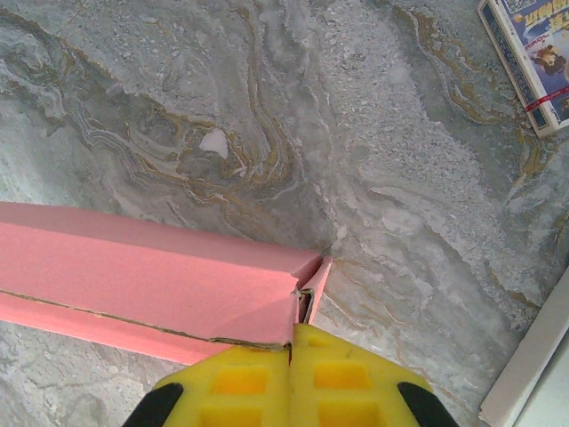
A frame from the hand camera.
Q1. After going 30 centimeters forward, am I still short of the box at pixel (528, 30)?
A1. No.

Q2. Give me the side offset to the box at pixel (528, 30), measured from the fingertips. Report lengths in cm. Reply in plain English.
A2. My estimate is 13.3 centimeters to the right.

